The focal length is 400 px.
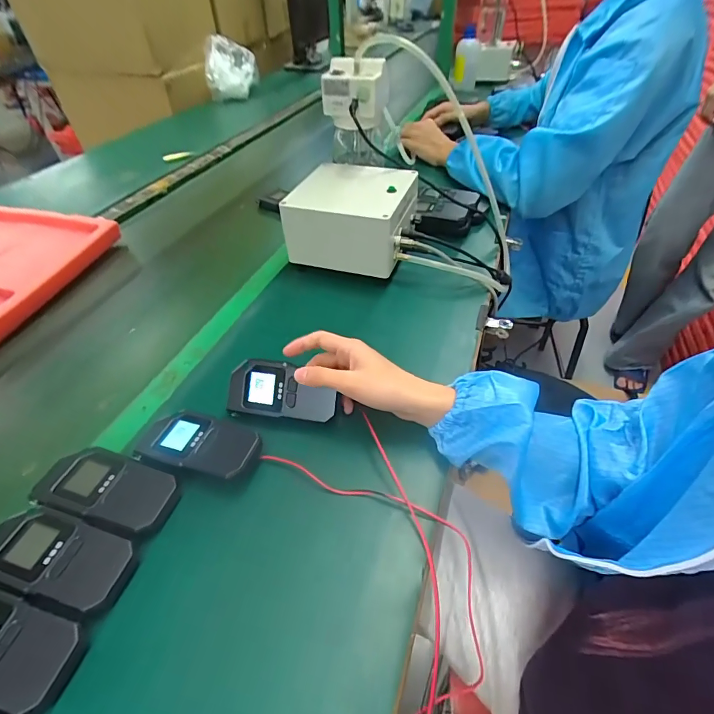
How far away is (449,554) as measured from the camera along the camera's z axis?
1.431ft

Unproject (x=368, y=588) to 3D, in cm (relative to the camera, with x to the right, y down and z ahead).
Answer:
(0.9, 19.2, 33.1)

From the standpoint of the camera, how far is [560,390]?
2.659 ft

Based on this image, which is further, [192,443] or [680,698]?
[192,443]

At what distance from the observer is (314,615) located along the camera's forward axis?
1.057 feet

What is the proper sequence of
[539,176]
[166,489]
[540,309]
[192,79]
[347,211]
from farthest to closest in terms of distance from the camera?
[192,79]
[540,309]
[539,176]
[347,211]
[166,489]

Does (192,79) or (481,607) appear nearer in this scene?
(481,607)

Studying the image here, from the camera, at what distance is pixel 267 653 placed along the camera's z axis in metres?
0.304

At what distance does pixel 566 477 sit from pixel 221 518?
31.1cm

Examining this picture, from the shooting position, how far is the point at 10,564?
0.998 feet

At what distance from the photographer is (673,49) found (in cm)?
61.2

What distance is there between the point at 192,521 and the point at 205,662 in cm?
10.2

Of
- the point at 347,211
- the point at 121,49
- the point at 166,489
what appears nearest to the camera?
the point at 166,489

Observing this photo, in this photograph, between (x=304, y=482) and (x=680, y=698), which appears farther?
(x=304, y=482)

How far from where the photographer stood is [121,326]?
0.712 m

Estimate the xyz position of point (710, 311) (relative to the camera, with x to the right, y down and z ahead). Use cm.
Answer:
(99.4, -12.9, 112.2)

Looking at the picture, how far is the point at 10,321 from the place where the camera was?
0.550 metres

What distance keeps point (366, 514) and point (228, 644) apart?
14.3 centimetres

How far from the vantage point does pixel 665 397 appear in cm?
32.7

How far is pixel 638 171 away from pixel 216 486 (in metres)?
0.901

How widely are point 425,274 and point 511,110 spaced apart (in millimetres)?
750

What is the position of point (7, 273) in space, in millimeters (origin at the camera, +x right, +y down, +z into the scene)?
(-555, -133, 635)

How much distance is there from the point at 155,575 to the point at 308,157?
108.6 cm
